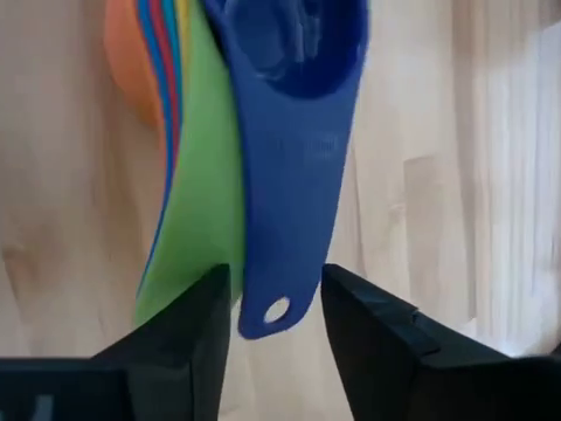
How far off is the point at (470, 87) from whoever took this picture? 31.0 centimetres.
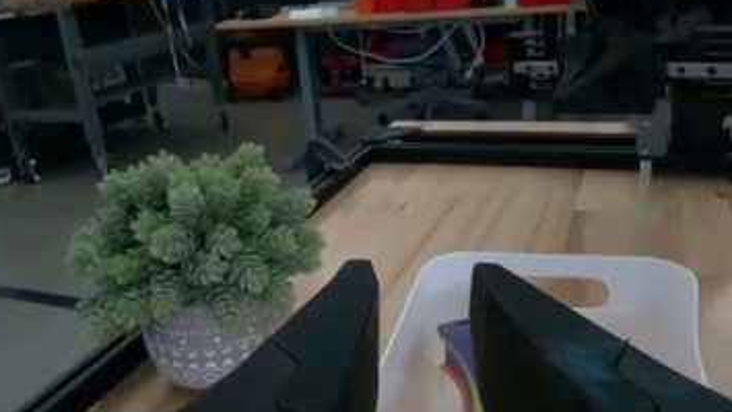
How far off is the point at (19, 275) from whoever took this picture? 268.1 centimetres.
